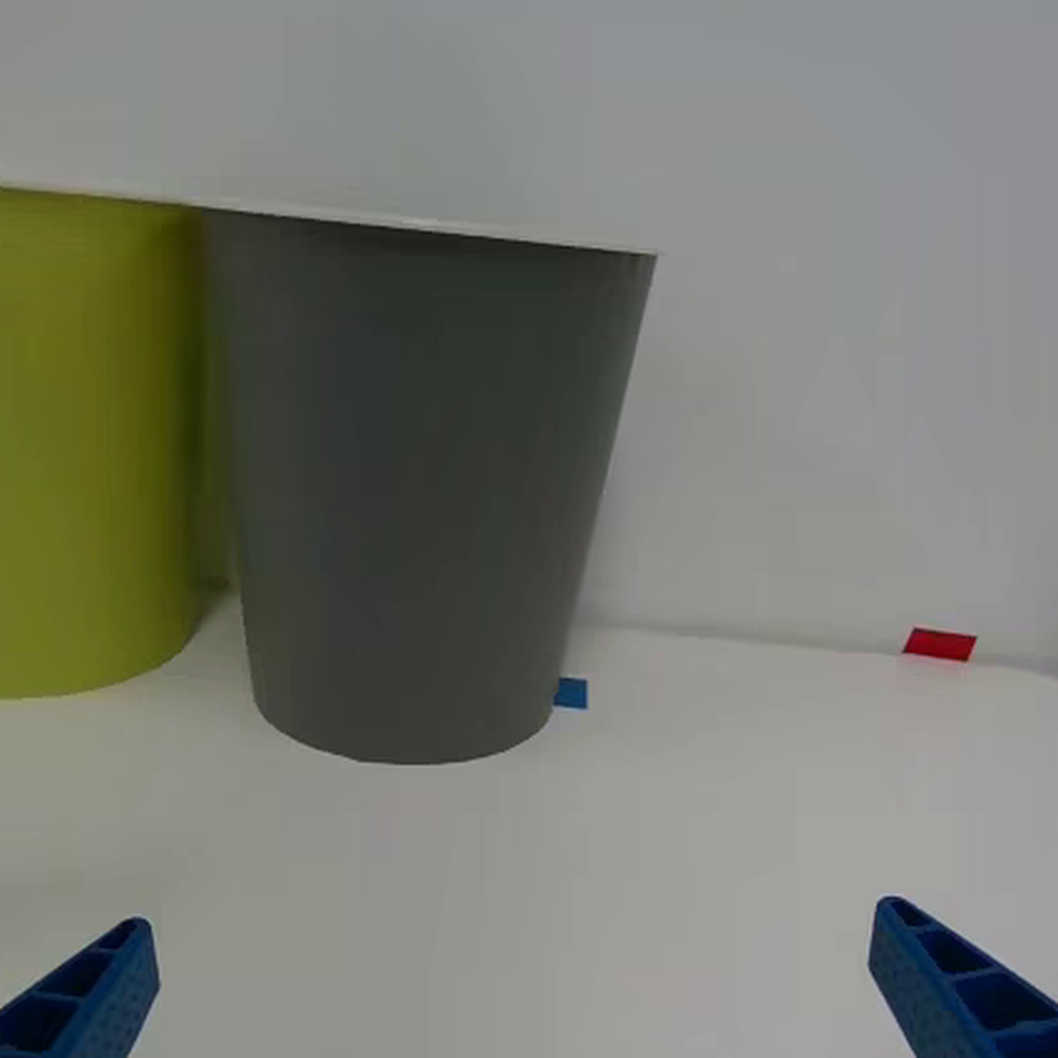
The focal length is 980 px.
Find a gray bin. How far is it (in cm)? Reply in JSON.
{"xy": [418, 480], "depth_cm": 38.7}
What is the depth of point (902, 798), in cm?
47.0
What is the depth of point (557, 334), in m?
0.372
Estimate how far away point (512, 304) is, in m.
0.356
